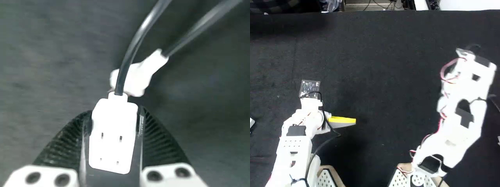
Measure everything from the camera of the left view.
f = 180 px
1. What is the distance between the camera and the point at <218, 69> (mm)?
~128 millimetres
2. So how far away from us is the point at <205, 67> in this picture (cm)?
~12.8 centimetres
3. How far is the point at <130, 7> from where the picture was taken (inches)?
~4.3 inches
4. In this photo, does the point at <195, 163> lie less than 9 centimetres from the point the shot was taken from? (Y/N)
N
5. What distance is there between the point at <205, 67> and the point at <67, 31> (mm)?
~99 millimetres
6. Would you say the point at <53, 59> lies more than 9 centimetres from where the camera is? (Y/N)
Y
